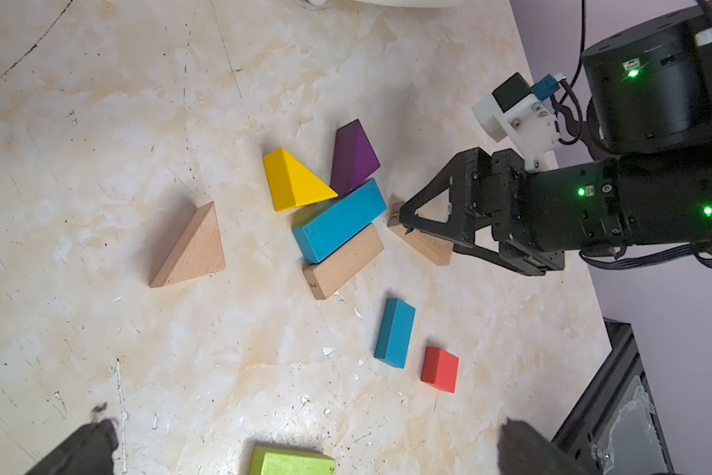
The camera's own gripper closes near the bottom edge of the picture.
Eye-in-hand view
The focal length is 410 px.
I need to center on the purple block located at (357, 162). Shift left or right? Use a full sentence. Horizontally, the purple block located at (357, 162) is offset from the gripper to the right.
Do you know how far the fingertips are from the light blue block located at (353, 210)? Use a full sentence. Measured at the fingertips, my distance to the light blue block located at (353, 210) is 25.0 centimeters.
Where along the depth axis is the purple block located at (357, 162), counting from the camera? Use a full sentence. The distance from the camera to the purple block located at (357, 162) is 33.3 centimeters.
